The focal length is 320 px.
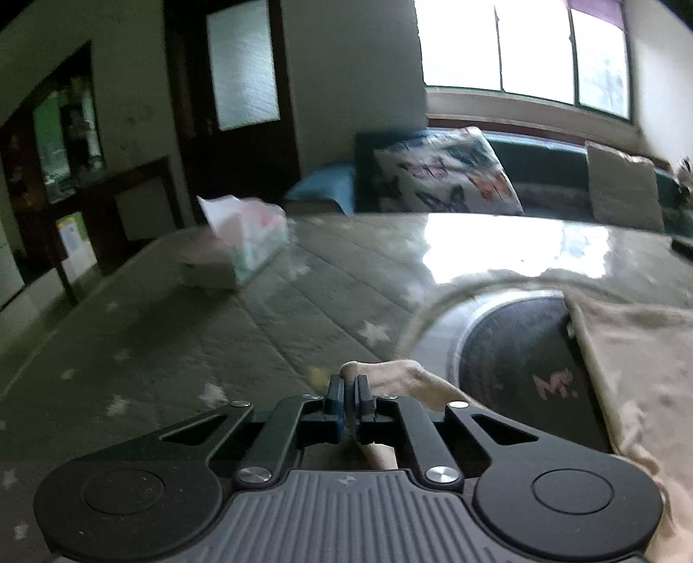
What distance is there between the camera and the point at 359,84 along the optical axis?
1.49 m

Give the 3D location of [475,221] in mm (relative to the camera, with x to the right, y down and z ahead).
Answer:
(185, -121, 436)

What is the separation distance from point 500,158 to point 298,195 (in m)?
1.12

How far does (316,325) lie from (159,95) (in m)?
2.32

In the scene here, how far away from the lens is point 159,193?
1928 mm

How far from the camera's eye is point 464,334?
24.1cm

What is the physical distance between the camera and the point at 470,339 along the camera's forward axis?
0.24 m

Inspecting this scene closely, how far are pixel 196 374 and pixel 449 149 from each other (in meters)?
1.50

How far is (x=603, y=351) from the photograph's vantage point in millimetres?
195

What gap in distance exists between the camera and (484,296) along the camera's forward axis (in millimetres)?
281

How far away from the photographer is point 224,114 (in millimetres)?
1922

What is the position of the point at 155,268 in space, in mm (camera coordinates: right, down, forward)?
(-271, -50, 389)

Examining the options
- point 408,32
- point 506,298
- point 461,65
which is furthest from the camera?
point 461,65

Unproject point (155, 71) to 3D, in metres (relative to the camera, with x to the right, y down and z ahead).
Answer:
(-1.328, -1.597, 1.451)

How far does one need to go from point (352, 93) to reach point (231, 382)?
1801 mm

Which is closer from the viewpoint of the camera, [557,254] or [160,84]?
[557,254]

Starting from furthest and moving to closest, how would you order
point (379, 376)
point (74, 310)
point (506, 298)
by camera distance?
point (74, 310)
point (506, 298)
point (379, 376)

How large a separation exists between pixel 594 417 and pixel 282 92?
6.590 ft

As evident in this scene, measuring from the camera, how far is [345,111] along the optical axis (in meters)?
1.58

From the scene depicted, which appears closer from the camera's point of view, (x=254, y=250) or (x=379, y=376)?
(x=379, y=376)

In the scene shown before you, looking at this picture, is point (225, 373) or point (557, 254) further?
point (557, 254)

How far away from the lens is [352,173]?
147.7 cm

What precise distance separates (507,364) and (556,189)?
1778 mm
